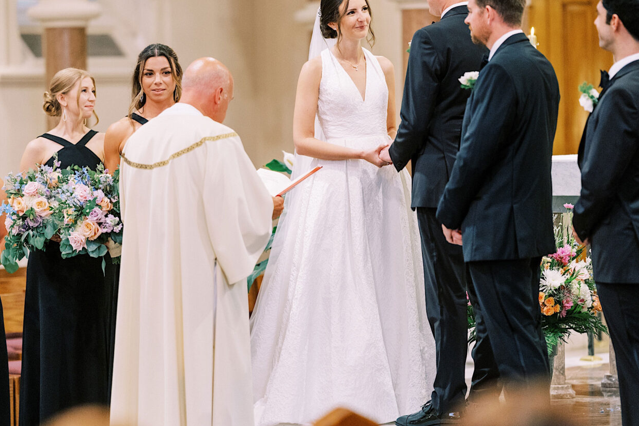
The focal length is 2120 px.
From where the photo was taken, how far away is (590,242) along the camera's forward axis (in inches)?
301

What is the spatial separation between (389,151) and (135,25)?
12616mm

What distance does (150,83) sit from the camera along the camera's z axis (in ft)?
34.8

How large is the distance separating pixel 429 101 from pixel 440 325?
0.97 metres

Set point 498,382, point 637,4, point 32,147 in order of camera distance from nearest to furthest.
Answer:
point 637,4 < point 498,382 < point 32,147

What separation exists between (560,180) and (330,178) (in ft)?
3.70

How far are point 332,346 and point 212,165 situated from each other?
6.06 ft

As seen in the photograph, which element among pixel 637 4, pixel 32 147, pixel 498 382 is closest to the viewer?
pixel 637 4

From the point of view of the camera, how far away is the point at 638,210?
737 centimetres

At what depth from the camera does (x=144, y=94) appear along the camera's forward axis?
10783 millimetres

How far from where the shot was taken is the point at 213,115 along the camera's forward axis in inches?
336

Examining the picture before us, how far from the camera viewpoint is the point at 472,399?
28.9ft

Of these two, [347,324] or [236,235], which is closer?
[236,235]

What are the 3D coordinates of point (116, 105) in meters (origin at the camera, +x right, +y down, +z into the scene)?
(-2.04, -1.08, 21.19)

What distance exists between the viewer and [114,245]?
961cm

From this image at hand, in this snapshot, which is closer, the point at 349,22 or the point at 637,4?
the point at 637,4

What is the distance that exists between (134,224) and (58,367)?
1.52m

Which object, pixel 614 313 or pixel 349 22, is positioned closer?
pixel 614 313

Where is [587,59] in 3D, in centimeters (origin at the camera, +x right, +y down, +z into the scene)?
(263, -151, 2081)

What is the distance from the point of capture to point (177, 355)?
26.9 ft

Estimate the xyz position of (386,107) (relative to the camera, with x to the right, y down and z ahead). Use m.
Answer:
(0.33, -0.52, 10.35)

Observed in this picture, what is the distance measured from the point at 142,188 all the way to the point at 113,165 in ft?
7.41

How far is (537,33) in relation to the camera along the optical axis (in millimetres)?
21159
